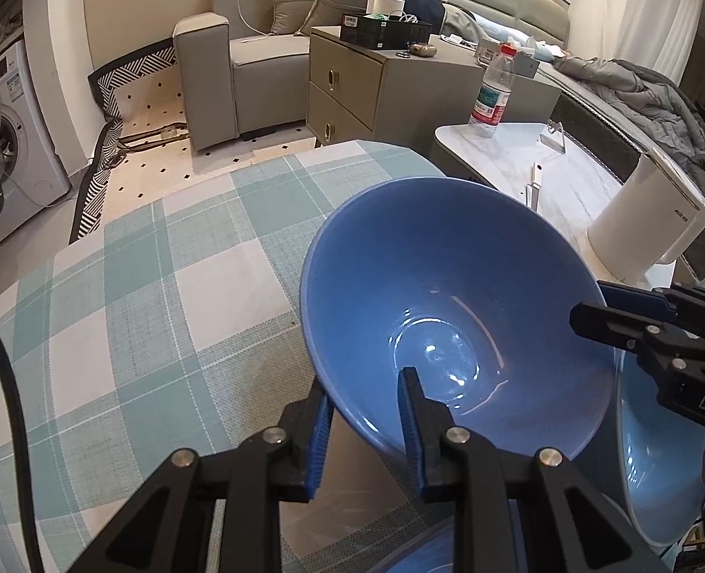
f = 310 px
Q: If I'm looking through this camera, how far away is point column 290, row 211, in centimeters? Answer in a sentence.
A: The range from the camera to point column 290, row 211 is 26.4 cm.
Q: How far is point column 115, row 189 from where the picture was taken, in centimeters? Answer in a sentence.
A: Point column 115, row 189 has a depth from the camera of 90.4 cm.
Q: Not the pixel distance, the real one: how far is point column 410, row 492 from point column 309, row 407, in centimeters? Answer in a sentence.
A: The estimated distance from point column 309, row 407 to point column 410, row 492 is 11.2 cm.
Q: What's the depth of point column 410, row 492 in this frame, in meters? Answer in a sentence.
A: From the lens, point column 410, row 492 is about 0.150 m away.
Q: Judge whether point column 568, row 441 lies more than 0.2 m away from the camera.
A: No.
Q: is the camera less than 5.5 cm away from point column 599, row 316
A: No.
